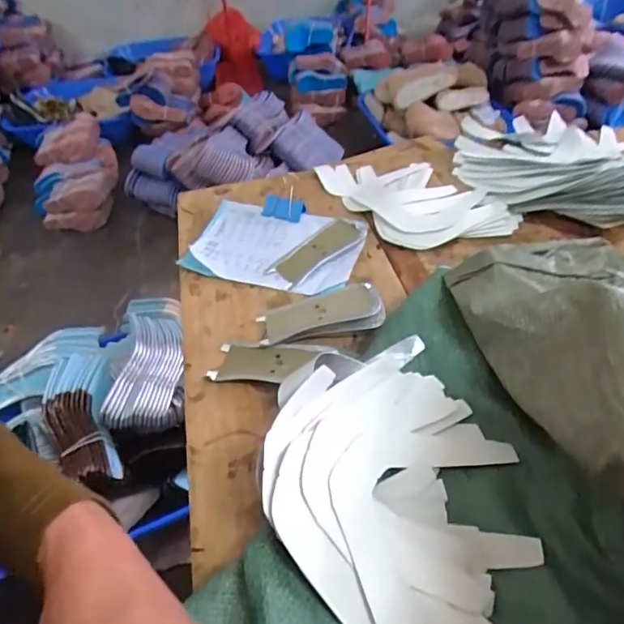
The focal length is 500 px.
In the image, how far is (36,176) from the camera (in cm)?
198.4

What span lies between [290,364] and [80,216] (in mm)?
1742

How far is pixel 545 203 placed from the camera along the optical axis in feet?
1.885

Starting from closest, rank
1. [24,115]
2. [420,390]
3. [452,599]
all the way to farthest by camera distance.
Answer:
[452,599], [420,390], [24,115]

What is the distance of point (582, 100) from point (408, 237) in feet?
6.179

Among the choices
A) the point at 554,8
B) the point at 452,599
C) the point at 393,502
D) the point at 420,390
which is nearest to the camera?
the point at 452,599

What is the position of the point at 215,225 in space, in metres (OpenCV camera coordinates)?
(-0.122, -0.108, 0.622)

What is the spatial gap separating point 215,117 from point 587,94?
64.67 inches

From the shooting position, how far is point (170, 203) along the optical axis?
1.852 m

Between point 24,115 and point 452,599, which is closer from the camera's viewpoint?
point 452,599

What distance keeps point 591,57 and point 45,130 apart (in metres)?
2.249

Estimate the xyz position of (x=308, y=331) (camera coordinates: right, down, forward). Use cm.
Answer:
(-0.3, 1.8, 46.0)

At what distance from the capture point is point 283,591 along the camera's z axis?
30.0cm

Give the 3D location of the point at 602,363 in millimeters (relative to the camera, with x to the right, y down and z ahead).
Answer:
(168, 30, 286)

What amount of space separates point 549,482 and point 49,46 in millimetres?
2825

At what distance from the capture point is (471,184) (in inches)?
26.40

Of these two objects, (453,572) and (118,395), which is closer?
(453,572)

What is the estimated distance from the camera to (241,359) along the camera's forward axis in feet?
1.523

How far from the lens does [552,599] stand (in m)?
0.292

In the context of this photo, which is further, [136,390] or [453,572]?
[136,390]

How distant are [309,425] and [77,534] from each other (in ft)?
0.565

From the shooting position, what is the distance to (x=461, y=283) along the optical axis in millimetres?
447

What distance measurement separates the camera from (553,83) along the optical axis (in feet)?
6.453
